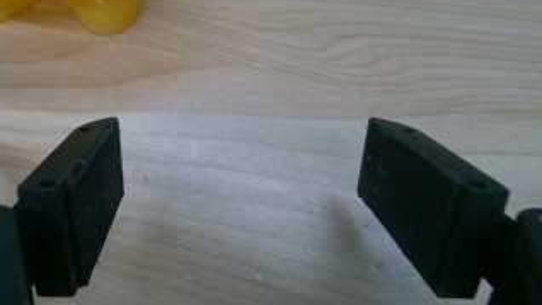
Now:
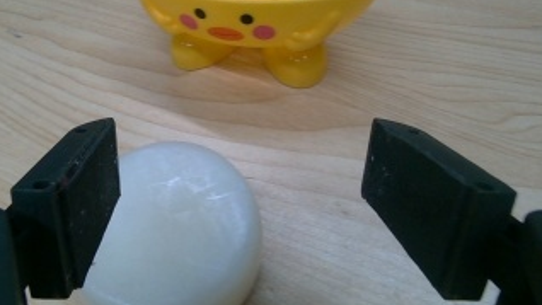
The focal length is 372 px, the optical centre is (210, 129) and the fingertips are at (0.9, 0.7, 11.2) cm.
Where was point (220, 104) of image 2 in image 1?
[12, 65]
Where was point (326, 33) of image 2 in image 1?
out of view
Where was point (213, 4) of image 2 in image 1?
out of view
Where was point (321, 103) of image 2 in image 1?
[132, 49]
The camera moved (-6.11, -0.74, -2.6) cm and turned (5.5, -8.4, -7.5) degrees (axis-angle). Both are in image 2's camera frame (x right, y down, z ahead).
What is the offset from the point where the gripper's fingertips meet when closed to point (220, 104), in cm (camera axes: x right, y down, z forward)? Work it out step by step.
Match in image 1: (12, 65)
Lens distortion: small
With the camera's turn undone = (12, 65) rotated by (-5.5, 8.4, 7.5) degrees = (86, 84)
Shift in x = 86 - 220 = -134 px
Pixels from centre = 86 - 210 = -124 px
Depth = (focal length * move right - pixels from centre * move ahead) / shift = (372 * (-6.11) - (-124) * (-2.6)) / (-134) = (-2272.92 - 322.4) / (-134) = -2595.32 / (-134) = 19.4 cm
Right of the camera = (x - centre x) * depth / focal length = (220 - 210) * 19.4 / 372 = 0.5 cm
Down from the camera = (y - centre y) * depth / focal length = (104 - 129) * 19.4 / 372 = -1.3 cm
Offset = (right, down, depth) - fingertips = (0.5, -1.3, 19.4) - (0.9, 0.7, 11.2) = (-0.4, -2.0, 8.2) cm
Between the fingers? no
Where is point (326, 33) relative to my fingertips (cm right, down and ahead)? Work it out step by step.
Match in image 1: out of view, so can't triangulate
Depth by eye ≈ 15.9 cm
Right of the camera = (x - centre x) * depth / focal length = (326 - 210) * 15.9 / 372 = 5.0 cm
Down from the camera = (y - centre y) * depth / focal length = (33 - 129) * 15.9 / 372 = -4.1 cm
Offset = (right, down, depth) - fingertips = (5.0, -4.1, 15.9) - (0.9, 0.7, 11.2) = (4.1, -4.8, 4.7) cm
Between the fingers? no
